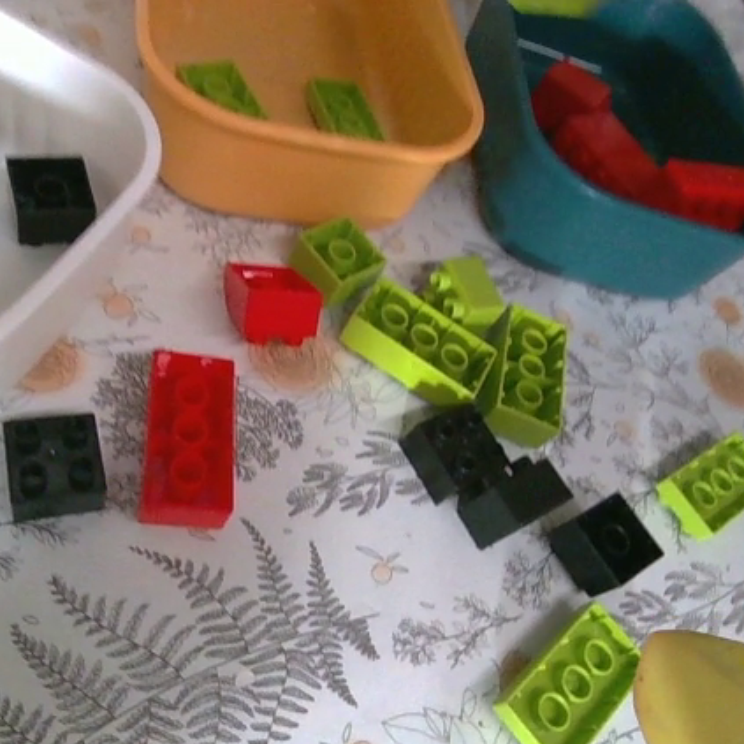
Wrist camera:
Query: Rotating the image by a full turn, which half holds the square black brick at 53,201, right or left?
Result: left
Query: Turning the image 90 degrees counterclockwise, in which half would the long lime green brick at 561,702 land, top or bottom?
Result: top
Query: In 'from the camera, the long lime green brick at 561,702 is on the ___ of the square black brick at 53,201', which option is correct, right or left?
Result: right
